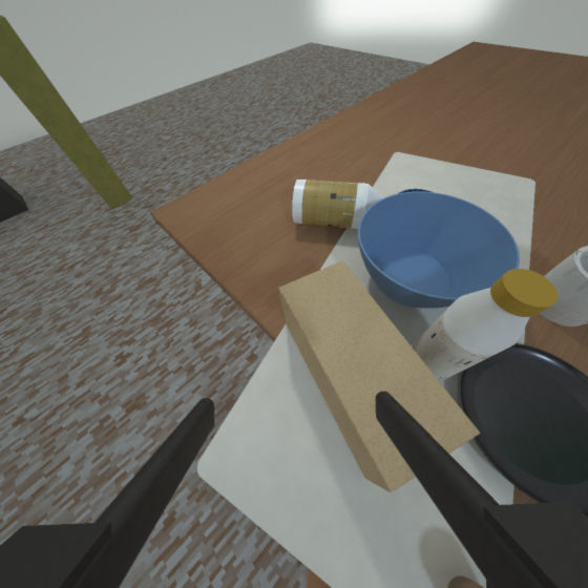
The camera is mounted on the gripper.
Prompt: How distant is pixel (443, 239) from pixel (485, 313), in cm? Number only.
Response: 21

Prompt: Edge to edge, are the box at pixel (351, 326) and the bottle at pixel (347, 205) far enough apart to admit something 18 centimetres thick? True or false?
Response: False

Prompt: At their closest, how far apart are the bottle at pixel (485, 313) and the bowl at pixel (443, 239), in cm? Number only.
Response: 1

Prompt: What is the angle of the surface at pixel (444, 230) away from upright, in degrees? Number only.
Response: 26

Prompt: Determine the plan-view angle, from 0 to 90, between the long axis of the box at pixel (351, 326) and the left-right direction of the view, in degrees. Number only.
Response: 64

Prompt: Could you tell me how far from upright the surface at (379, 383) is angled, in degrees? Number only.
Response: 90

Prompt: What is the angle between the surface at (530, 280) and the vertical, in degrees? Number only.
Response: 90

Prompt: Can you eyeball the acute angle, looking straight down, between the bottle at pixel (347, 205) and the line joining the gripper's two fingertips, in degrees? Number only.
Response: 13

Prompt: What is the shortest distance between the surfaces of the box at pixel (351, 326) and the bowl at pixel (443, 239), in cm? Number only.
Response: 3

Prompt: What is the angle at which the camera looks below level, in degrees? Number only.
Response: 57

